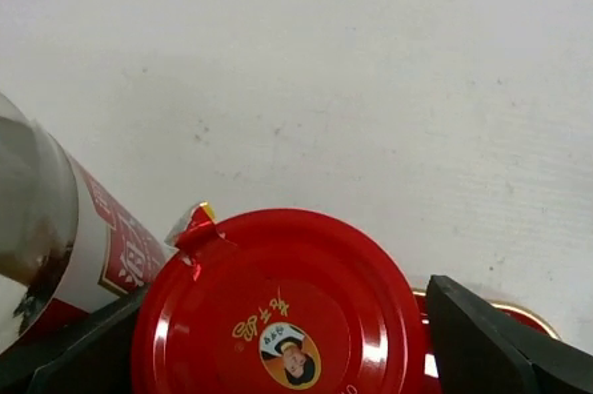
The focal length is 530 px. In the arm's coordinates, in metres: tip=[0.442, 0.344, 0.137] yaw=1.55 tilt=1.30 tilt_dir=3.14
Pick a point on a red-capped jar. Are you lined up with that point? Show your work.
Red-capped jar: at (279, 345)
Spot straight below the gripper: (297, 290)
Error right in the picture ≈ -0.001 m
Error up in the picture ≈ -0.023 m
Picture right, in the arm's axes = (cos(yaw), sin(yaw)) = (cos(1.55), sin(1.55)) = (0.021, 1.000)
Picture up, in the arm's axes = (-sin(yaw), cos(yaw)) = (-1.000, 0.021)
Move = error right * picture right + error up * picture up = -0.001 * (0.021, 1.000) + (-0.023) * (-1.000, 0.021) = (0.023, -0.001) m
Goal = tip + move = (0.442, 0.344) + (0.023, -0.001) = (0.465, 0.343) m
Length of the move = sqrt(0.023^2 + (-0.001)^2) = 0.023 m
Lined up (within 0.02 m)? 0.023 >= 0.02, so no
